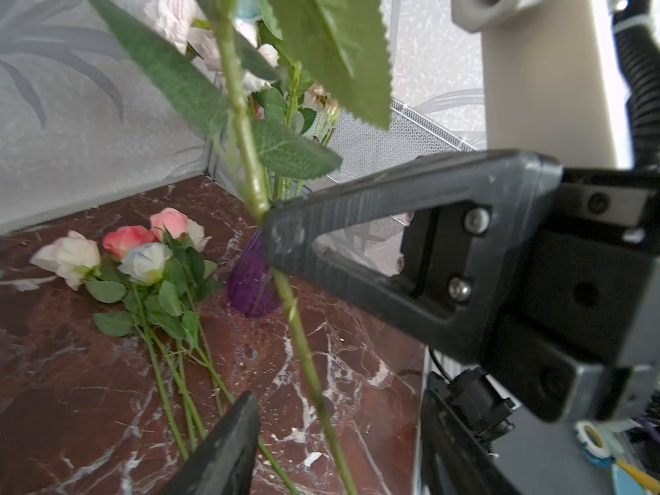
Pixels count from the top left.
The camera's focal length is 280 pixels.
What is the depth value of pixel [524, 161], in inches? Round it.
Approximately 3 inches
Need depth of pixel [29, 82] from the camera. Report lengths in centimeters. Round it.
Approximately 41 centimeters
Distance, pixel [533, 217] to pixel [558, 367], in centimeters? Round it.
Approximately 4 centimeters
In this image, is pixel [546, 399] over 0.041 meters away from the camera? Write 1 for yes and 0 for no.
1
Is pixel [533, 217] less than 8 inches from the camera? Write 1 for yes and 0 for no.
1
